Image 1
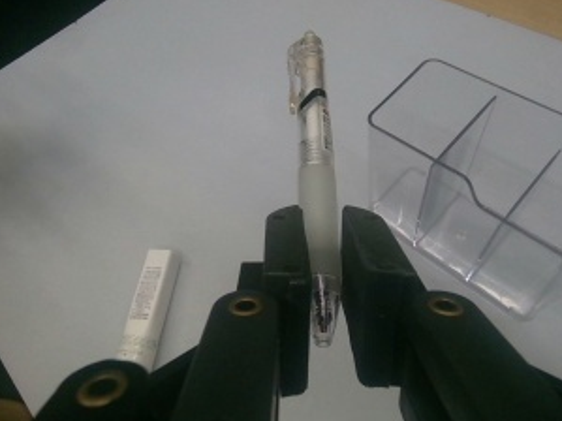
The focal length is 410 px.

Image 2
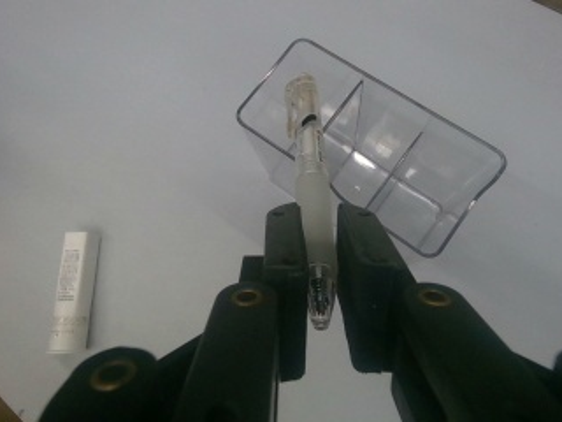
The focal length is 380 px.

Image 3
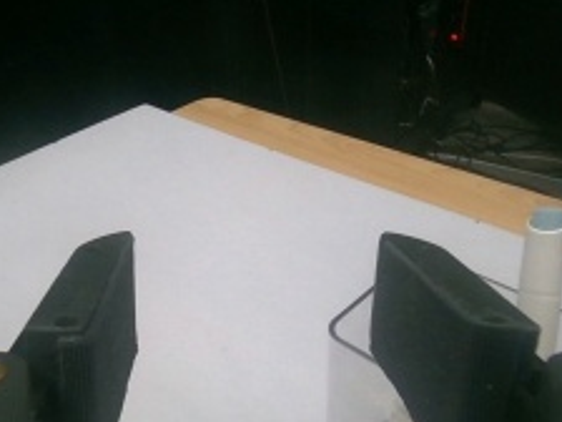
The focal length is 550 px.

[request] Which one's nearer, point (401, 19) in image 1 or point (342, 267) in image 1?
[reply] point (342, 267) in image 1
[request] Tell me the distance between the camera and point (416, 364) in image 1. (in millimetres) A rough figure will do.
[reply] 68
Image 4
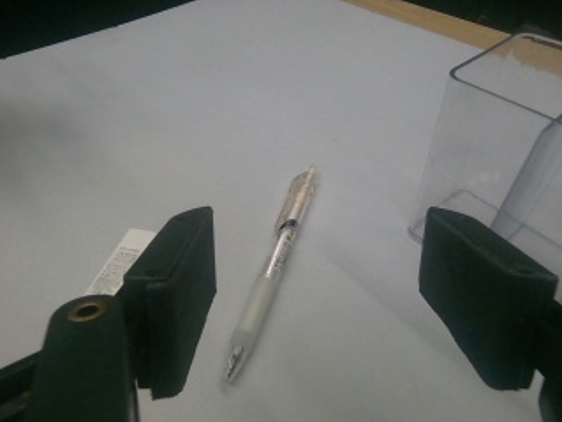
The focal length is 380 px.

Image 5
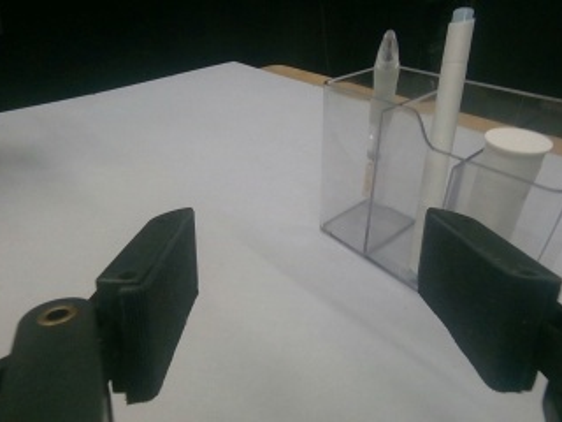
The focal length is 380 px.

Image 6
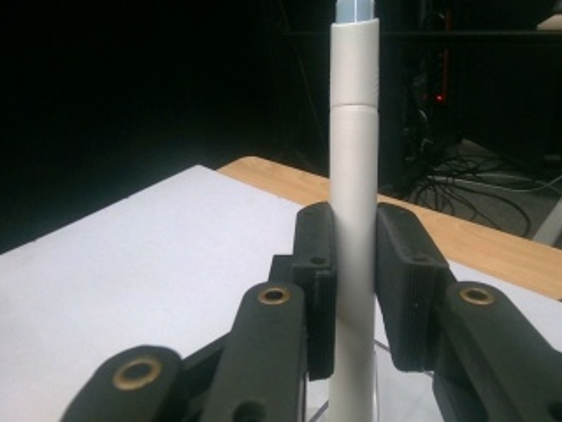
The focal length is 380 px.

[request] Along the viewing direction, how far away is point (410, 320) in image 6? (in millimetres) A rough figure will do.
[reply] 75
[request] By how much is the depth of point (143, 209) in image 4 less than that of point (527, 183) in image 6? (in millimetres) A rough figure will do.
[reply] 1463
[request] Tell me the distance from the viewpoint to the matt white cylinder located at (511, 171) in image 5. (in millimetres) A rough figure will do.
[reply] 166
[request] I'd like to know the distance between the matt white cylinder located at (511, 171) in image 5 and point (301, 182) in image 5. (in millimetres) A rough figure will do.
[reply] 180
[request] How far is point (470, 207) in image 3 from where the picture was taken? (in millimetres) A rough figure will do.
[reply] 475
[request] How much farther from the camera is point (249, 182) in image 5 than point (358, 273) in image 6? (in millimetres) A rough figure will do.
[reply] 230
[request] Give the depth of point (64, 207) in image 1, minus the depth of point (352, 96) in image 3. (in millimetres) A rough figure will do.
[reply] -1380
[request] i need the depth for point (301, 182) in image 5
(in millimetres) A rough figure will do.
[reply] 326
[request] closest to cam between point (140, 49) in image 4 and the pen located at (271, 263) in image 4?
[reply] pen located at (271, 263) in image 4
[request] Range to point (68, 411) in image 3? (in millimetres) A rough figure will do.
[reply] 65
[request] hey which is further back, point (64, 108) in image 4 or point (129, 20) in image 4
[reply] point (129, 20) in image 4
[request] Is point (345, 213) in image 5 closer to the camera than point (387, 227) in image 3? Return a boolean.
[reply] true
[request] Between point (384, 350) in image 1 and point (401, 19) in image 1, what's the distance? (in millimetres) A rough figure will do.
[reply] 410
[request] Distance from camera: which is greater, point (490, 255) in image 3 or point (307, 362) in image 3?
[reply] point (490, 255) in image 3
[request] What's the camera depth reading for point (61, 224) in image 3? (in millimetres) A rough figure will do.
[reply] 431
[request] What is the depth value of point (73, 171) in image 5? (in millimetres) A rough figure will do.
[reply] 347
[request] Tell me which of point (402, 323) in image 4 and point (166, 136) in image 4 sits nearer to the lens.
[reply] point (402, 323) in image 4
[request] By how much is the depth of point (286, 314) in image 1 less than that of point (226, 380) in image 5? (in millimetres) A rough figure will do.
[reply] 99
